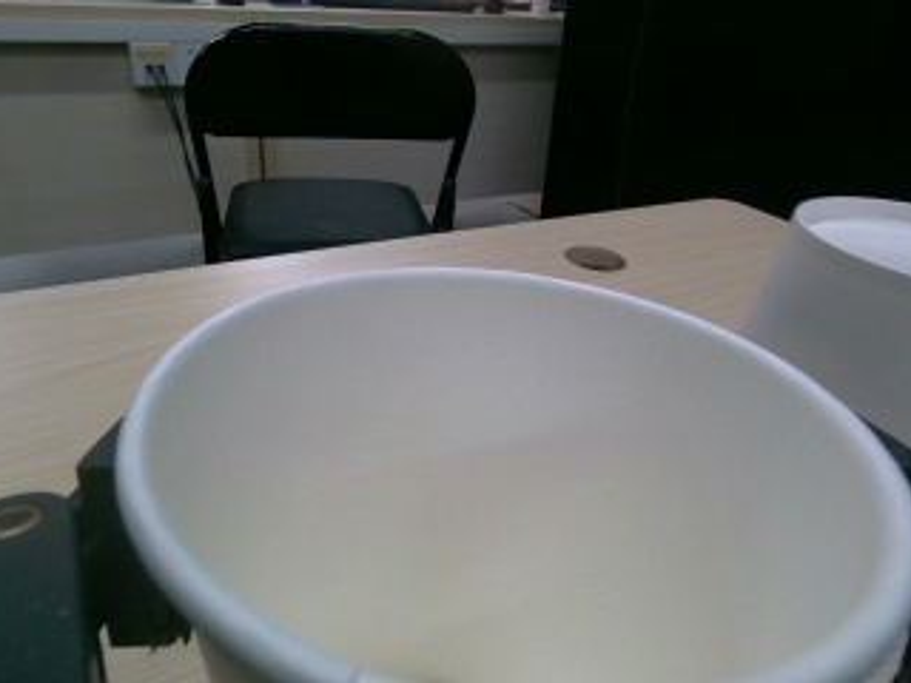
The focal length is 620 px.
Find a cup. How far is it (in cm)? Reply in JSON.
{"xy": [513, 470], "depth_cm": 10.7}
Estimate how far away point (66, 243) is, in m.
1.402
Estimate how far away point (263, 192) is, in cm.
125.1
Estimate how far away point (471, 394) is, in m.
0.108
